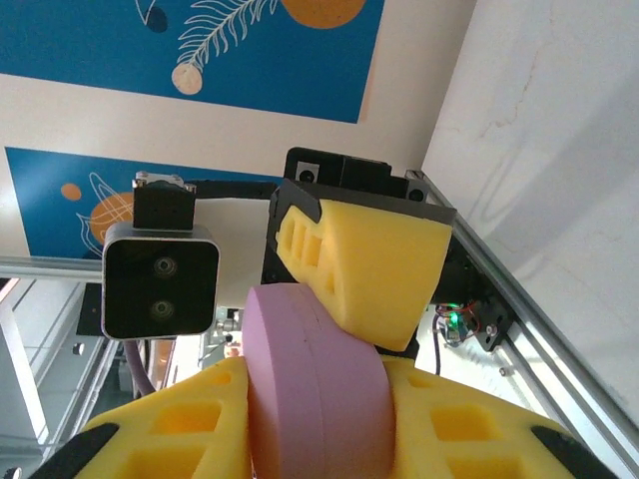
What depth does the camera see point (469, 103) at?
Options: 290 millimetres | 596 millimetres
596 millimetres
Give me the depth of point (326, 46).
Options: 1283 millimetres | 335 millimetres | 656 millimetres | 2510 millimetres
656 millimetres
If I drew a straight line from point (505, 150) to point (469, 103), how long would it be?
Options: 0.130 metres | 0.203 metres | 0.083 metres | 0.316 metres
0.130 metres
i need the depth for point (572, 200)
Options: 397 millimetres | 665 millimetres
397 millimetres
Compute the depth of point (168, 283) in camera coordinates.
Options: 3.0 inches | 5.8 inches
5.8 inches
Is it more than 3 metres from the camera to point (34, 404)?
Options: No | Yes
Yes
